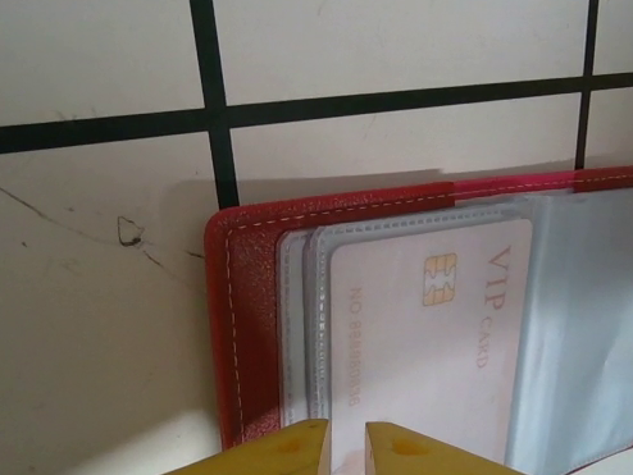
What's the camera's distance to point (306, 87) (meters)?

0.098 meters

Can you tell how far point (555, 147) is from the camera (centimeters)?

13.2 centimeters

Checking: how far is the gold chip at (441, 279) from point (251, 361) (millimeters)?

45 millimeters

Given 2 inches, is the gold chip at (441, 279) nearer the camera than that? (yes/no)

no

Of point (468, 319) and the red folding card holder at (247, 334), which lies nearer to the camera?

the red folding card holder at (247, 334)

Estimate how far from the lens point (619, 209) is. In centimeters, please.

13.8 centimeters

